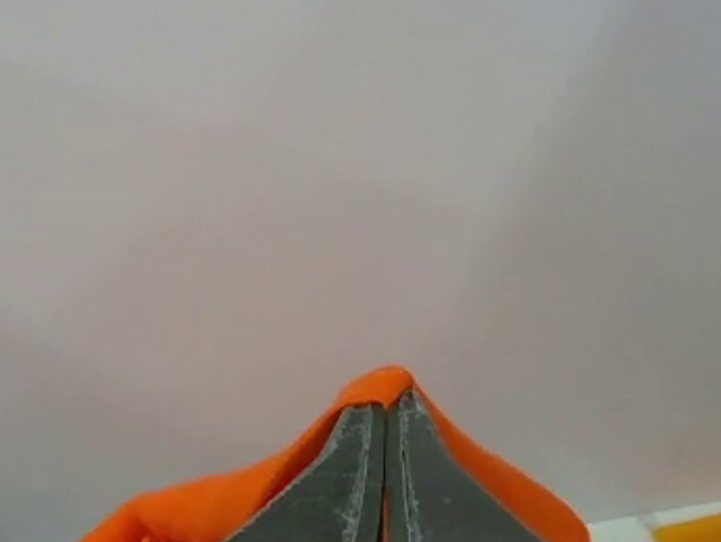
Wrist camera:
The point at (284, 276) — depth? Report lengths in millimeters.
About 692 millimeters.

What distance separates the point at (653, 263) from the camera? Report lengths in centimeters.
Its depth is about 67.9 centimeters.

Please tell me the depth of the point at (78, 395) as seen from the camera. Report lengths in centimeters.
Its depth is about 76.3 centimeters.

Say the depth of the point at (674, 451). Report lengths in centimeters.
It's about 79.2 centimeters away.

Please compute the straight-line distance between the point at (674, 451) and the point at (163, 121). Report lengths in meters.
That's roughly 0.570 meters.

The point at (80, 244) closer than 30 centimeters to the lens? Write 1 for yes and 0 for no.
0

